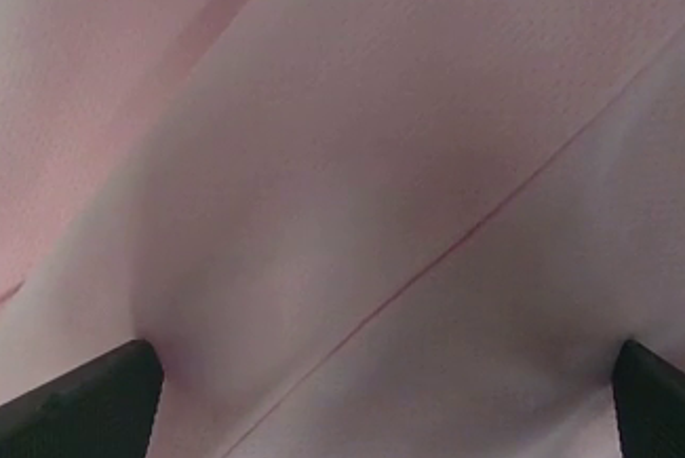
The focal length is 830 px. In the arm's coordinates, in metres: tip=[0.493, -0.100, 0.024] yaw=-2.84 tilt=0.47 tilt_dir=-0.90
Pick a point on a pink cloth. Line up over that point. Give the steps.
Pink cloth: at (388, 81)
Going straight down, the gripper lands at: (381, 355)
Gap right in the image ≈ 0.002 m
Gap up in the image ≈ 0.050 m
Image right, in the arm's axes = (cos(yaw), sin(yaw)) = (cos(-2.84), sin(-2.84)) = (-0.955, -0.297)
Image up, in the arm's axes = (-sin(yaw), cos(yaw)) = (0.297, -0.955)
Move = gap right * image right + gap up * image up = 0.002 * (-0.955, -0.297) + 0.050 * (0.297, -0.955) = (0.013, -0.048) m
Target = tip + move = (0.493, -0.100) + (0.013, -0.048) = (0.506, -0.148) m
Distance to move = sqrt(0.013^2 + (-0.048)^2) = 0.050 m
Lined up before the move (within 0.02 m)? 0.050 >= 0.02, so no
